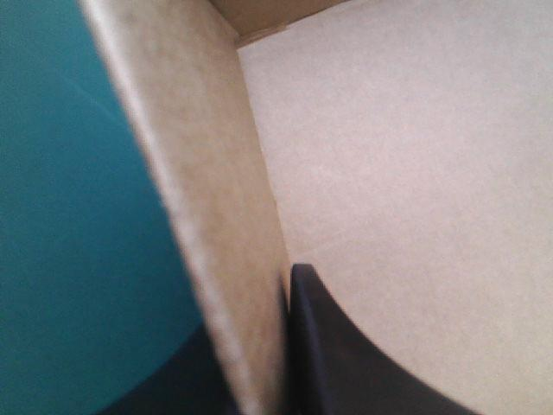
Input: Please give distance of the surface at [56, 229] from the surface at [113, 201]. Roughly is fine.
Output: 3 centimetres
Input: in the picture how much farther away the surface at [24, 374] is than the surface at [397, 373]
Roughly is fine.
Output: 16 centimetres
Input: I need the actual distance from the surface at [24, 374] to the surface at [79, 118], not the on-screen one. Roughly is fine.
Output: 14 centimetres
Input: How much distance separates the camera from the surface at [113, 201]? Roughly is fine.
Output: 21 centimetres
